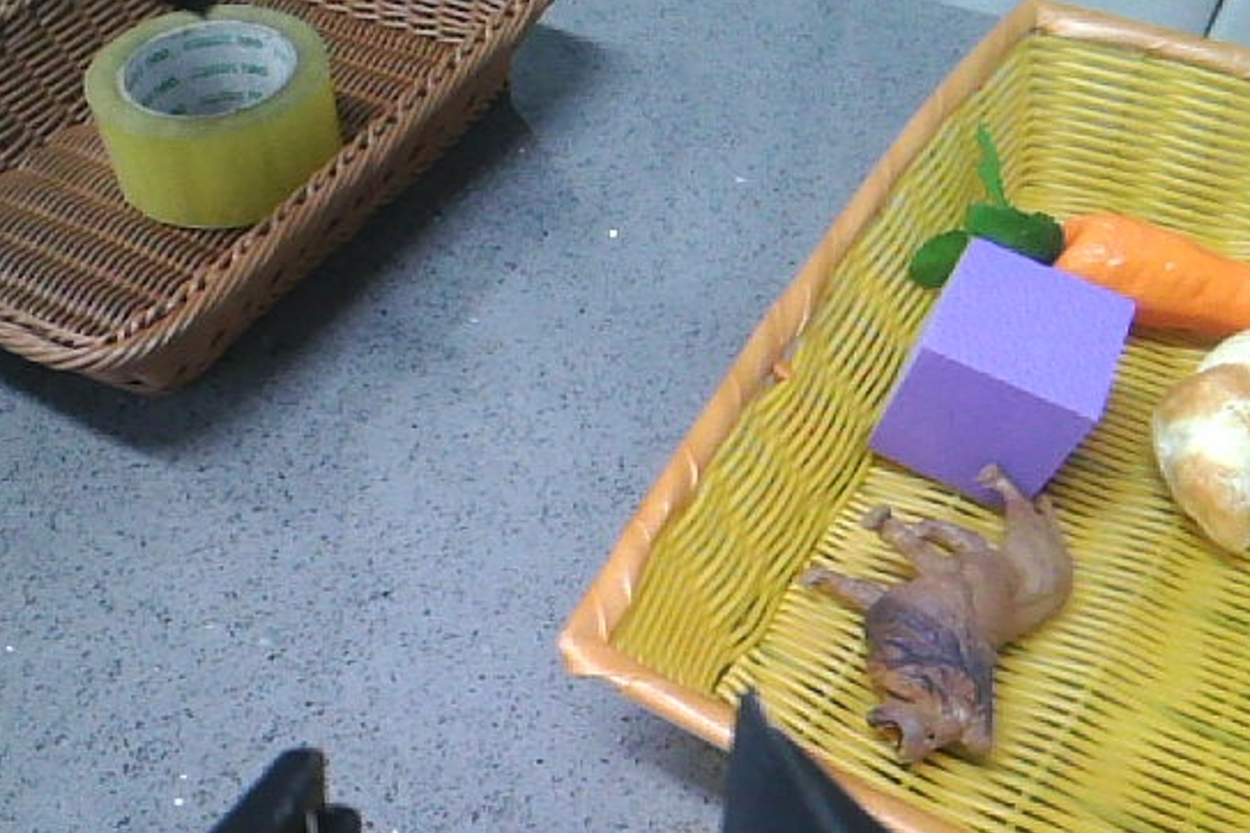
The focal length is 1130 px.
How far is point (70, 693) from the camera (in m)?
0.40
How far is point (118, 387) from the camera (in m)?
0.48
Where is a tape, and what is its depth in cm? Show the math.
Pixel: (212, 72)
Endpoints: (103, 138), (332, 97)
Size in pixels = sqrt((332 - 103)^2 + (138 - 97)^2) = 233 px
True size: about 10.3 cm
Distance from the camera = focal length * true size / size in pixels = 1130 * 10.3 / 233 = 50.0 cm
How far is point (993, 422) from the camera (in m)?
0.39
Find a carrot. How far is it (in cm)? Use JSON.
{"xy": [1186, 286], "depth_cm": 43.4}
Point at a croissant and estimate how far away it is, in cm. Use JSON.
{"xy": [1205, 413], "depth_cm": 39.1}
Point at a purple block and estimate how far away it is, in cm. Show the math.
Pixel: (1011, 367)
Endpoints: (957, 488), (1060, 272)
Size in pixels = sqrt((1060 - 957)^2 + (488 - 272)^2) = 239 px
True size: about 8.2 cm
Distance from the camera = focal length * true size / size in pixels = 1130 * 8.2 / 239 = 38.8 cm
